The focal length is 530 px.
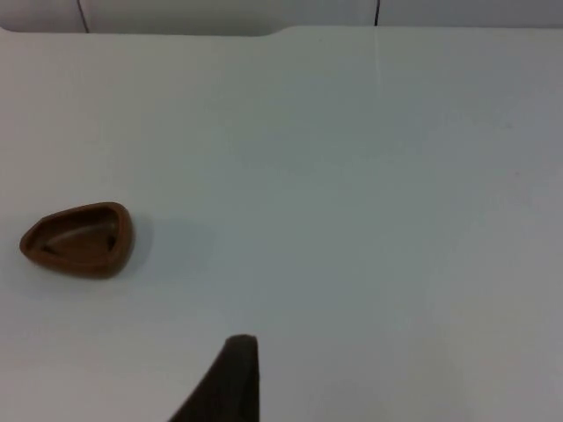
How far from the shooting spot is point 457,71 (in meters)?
0.657

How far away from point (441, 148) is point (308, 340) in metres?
0.269

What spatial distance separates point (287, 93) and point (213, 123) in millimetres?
99

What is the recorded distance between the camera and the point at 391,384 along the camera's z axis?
1.318 feet

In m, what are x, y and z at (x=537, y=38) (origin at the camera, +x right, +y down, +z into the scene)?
(0.333, -0.245, 0.703)

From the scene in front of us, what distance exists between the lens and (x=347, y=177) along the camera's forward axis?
1.782 ft

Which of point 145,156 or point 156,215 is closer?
point 156,215

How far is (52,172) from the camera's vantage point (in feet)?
1.808

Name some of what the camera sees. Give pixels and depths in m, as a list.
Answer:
- cup [79,260]: 0.459 m

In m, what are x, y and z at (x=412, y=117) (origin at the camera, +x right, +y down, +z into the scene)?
(0.147, -0.122, 0.603)

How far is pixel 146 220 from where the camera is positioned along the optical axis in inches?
20.05

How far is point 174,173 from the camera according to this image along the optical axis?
1.803 ft

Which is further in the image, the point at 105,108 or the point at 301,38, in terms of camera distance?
the point at 301,38

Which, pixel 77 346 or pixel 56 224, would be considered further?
pixel 56 224

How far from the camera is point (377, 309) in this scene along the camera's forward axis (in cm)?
44.4

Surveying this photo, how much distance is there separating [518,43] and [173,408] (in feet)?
2.007

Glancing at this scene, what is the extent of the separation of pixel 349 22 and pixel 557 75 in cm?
26.8

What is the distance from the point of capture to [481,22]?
72.3 cm
